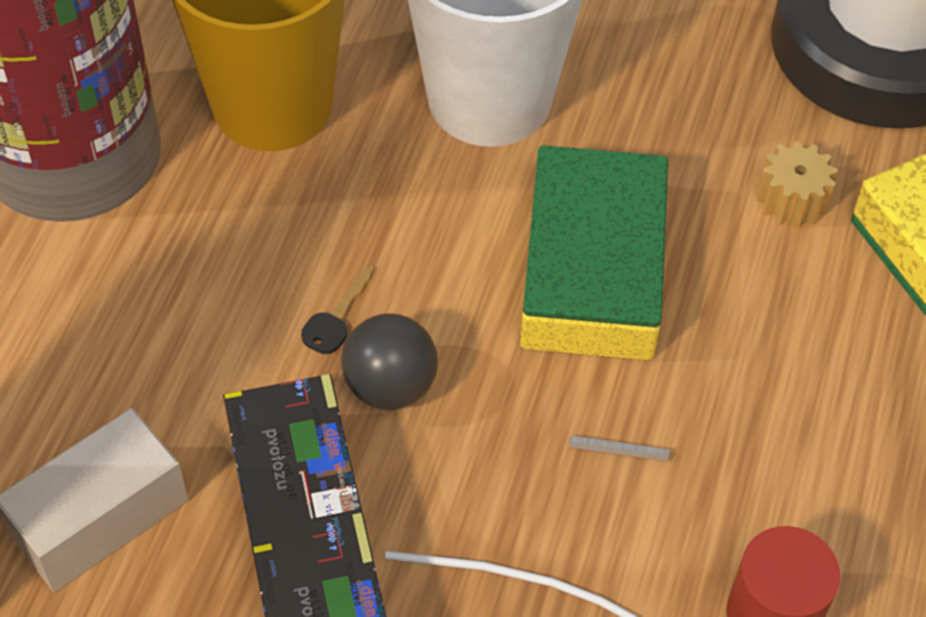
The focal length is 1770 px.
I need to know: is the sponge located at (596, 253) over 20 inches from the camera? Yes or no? yes
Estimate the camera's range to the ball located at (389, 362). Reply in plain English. 30.0 inches or so.
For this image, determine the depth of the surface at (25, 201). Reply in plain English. It's 33.1 inches away.
